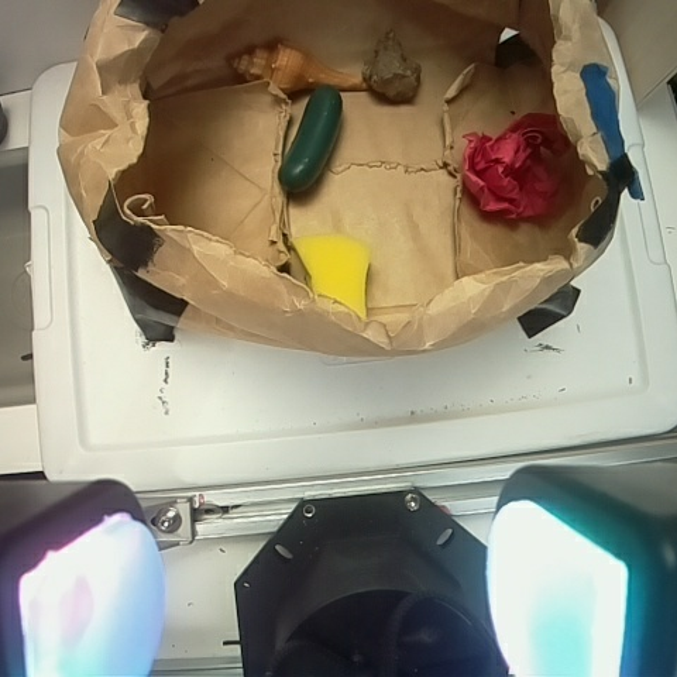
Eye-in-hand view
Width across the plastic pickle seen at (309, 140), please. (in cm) Probably around 2.4 centimeters.
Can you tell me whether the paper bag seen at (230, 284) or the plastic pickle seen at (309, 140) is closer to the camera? It's the paper bag.
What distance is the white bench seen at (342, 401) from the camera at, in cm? 28.3 centimeters, roughly.
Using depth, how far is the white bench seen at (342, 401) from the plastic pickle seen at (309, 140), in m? Best guess: 0.156 meters.
